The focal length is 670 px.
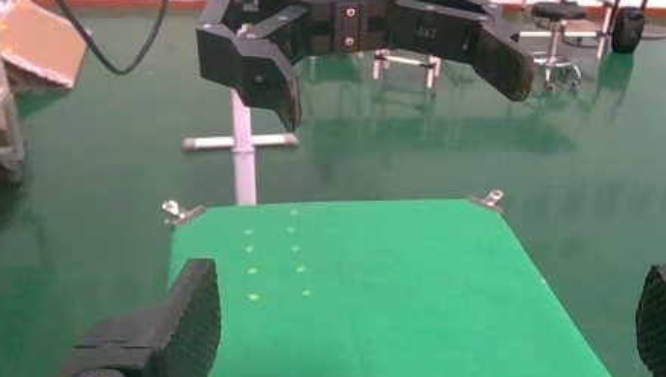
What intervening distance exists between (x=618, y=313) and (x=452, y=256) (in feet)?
4.473

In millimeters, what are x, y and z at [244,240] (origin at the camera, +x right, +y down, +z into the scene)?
(-154, 94, 1185)

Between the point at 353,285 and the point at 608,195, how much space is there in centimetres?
221.6

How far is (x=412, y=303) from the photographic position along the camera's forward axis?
1.002m

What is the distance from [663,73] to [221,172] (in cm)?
304.5

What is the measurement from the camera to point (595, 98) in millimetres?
3884

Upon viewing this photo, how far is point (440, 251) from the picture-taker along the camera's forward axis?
1.126 metres

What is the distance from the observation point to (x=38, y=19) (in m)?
4.114

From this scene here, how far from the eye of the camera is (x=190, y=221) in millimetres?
1255

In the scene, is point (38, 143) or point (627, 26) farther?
point (627, 26)

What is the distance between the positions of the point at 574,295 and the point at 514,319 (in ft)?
4.842

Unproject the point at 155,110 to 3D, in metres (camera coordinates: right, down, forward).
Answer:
(-0.885, -0.387, 3.489)

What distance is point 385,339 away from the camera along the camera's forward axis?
0.934 metres

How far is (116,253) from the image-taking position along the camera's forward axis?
2.349 m

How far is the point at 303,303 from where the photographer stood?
3.335 ft

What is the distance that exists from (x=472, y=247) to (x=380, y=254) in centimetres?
16.0

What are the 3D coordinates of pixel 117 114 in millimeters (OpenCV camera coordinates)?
(-1061, -359, 3450)

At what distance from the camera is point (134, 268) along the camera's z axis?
88.93 inches

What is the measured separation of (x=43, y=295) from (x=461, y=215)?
59.31 inches
